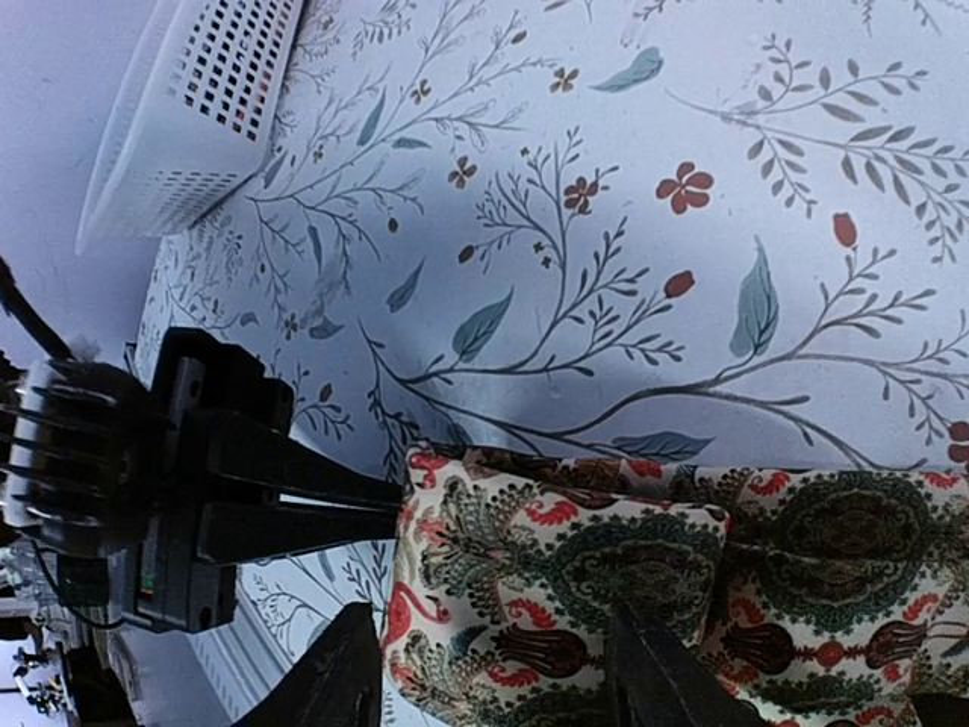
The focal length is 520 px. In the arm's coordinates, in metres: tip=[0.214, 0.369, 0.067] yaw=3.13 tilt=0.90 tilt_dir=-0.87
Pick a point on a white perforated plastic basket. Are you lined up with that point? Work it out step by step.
White perforated plastic basket: pixel (186, 135)
Spot straight below the gripper: (513, 616)
Gap right in the picture ≈ -0.218 m
Gap up in the picture ≈ 0.220 m
Picture right, in the arm's axes = (cos(yaw), sin(yaw)) = (cos(3.13), sin(3.13)) = (-1.000, 0.012)
Picture up, in the arm's axes = (-sin(yaw), cos(yaw)) = (-0.012, -1.000)
Move = gap right × picture right + gap up × picture up = -0.218 × (-1.000, 0.012) + 0.220 × (-0.012, -1.000) = (0.215, -0.223) m
Target = tip + move = (0.214, 0.369) + (0.215, -0.223) = (0.429, 0.146) m
Length of the move = √(0.215² + (-0.223)²) = 0.310 m
Lined up (within 0.02 m)? 0.310 ≥ 0.02, so no
